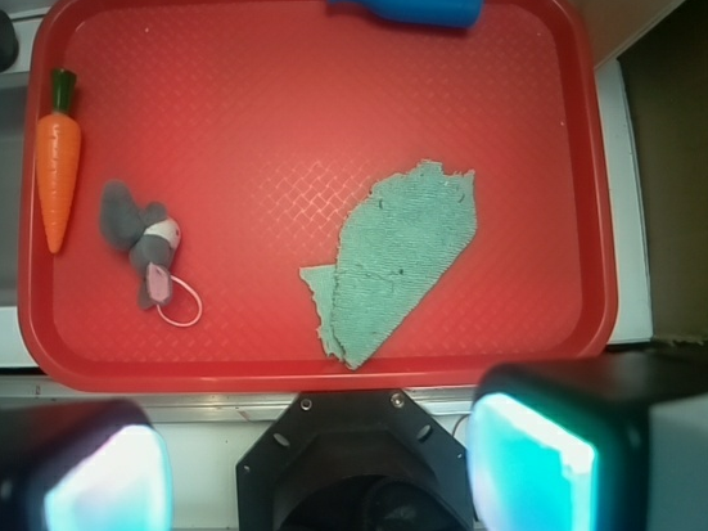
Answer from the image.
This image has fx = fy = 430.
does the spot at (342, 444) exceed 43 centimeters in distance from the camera No
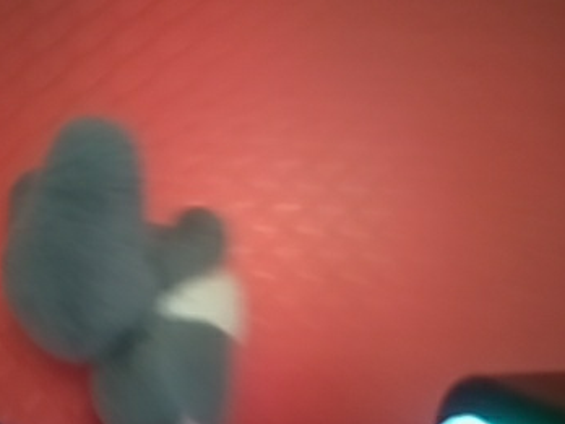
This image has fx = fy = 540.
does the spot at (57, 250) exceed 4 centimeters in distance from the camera Yes
